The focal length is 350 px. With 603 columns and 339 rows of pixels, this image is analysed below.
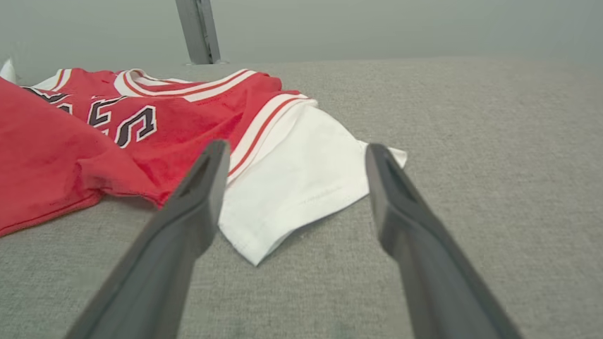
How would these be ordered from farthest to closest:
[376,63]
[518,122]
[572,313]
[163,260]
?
1. [376,63]
2. [518,122]
3. [572,313]
4. [163,260]

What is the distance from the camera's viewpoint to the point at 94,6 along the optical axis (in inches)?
24.37

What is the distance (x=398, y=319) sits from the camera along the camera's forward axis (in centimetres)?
17.0

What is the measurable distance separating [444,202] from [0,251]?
0.269m

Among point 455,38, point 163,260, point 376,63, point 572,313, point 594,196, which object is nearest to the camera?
point 163,260

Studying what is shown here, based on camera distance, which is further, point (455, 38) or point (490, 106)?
point (455, 38)

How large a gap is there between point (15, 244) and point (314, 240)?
7.02 inches

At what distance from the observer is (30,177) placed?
9.26 inches

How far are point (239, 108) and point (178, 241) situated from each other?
219mm

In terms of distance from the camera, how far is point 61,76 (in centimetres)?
37.4

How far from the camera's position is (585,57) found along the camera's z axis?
0.657 m

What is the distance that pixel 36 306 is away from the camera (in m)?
0.180

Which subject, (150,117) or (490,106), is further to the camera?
(490,106)

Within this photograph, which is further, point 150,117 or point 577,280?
point 150,117

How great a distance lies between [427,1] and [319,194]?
55.4cm

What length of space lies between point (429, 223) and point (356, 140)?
17.7 centimetres

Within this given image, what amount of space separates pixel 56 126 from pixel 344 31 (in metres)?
0.530

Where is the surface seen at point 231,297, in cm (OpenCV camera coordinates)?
(-3.5, 6.4, 18.1)

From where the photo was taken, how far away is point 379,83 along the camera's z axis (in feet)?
1.143

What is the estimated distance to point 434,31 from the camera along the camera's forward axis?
2.092 feet

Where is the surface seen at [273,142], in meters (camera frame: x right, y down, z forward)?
(-0.021, -0.020, 0.250)

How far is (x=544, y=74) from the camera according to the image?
358mm

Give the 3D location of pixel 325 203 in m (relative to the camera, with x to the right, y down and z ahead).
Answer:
(0.014, 0.019, 0.208)
